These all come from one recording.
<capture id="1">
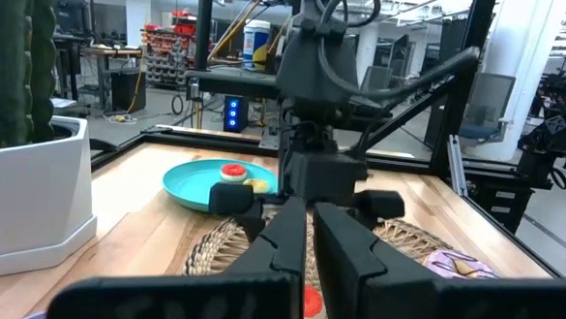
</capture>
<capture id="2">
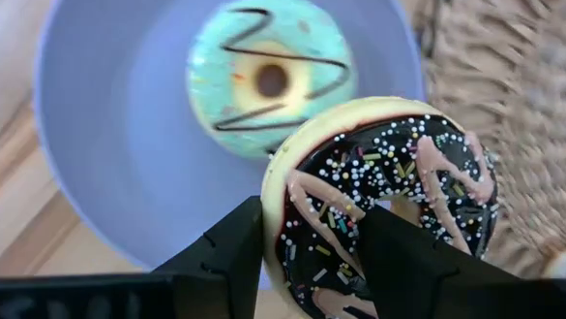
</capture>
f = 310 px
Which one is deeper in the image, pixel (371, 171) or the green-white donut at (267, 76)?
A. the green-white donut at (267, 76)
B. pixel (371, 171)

A

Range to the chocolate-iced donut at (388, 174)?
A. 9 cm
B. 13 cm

A

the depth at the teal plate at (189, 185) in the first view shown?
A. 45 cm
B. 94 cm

A

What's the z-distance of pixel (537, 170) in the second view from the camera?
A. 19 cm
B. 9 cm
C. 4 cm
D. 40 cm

A

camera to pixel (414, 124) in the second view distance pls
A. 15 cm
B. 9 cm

B

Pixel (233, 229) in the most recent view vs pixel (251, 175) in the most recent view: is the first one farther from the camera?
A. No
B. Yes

A

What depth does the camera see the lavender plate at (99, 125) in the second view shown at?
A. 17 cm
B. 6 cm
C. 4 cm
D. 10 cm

A

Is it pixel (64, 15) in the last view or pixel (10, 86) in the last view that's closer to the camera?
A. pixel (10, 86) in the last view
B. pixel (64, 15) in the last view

B

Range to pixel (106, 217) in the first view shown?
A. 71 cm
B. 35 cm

B

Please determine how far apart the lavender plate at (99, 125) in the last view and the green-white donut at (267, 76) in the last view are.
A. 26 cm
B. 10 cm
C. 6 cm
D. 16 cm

B

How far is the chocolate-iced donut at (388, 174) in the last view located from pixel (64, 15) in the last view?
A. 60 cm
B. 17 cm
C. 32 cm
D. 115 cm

B

